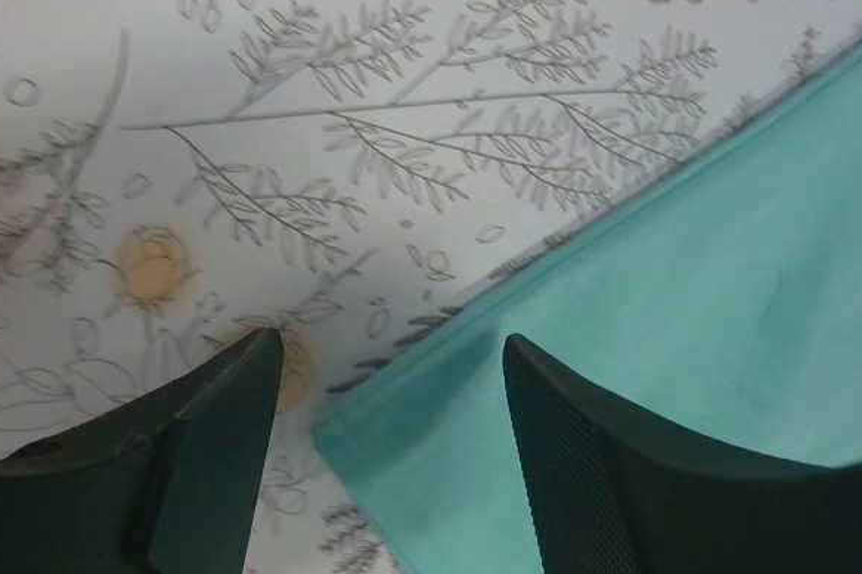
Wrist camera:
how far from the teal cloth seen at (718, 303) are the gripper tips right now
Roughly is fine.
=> around 111 mm
